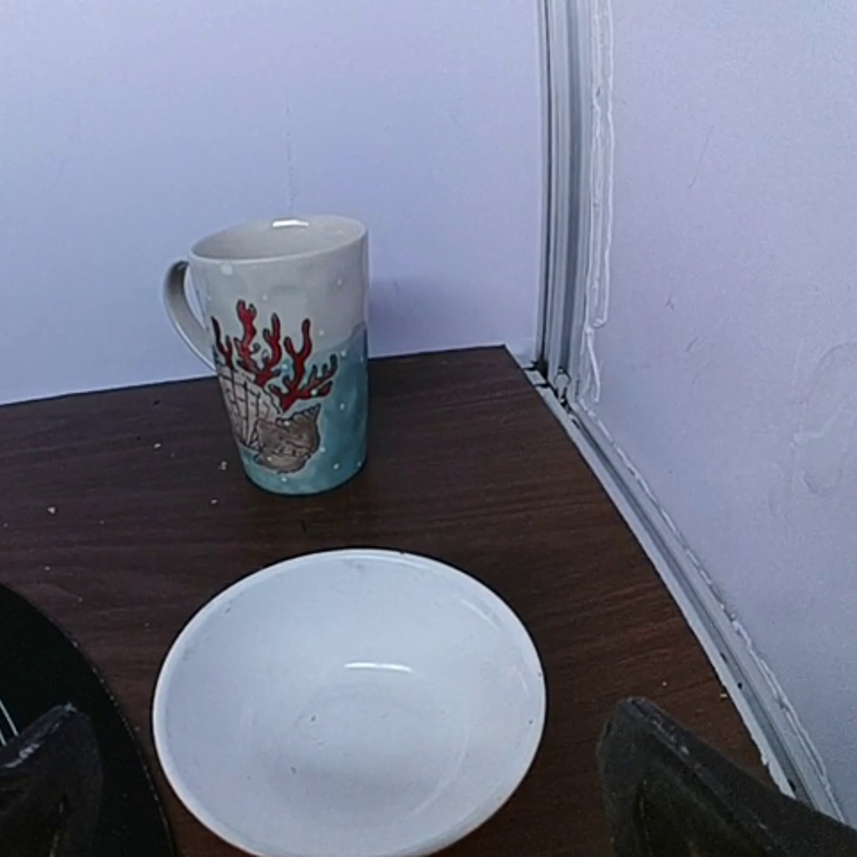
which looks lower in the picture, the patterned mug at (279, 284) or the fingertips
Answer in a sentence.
In the picture, the fingertips appear lower than the patterned mug at (279, 284).
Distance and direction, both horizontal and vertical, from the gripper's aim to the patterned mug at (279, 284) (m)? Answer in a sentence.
Translate 0.029 m to the left and 0.038 m up.
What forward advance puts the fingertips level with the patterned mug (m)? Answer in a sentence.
That'd be 0.208 m.
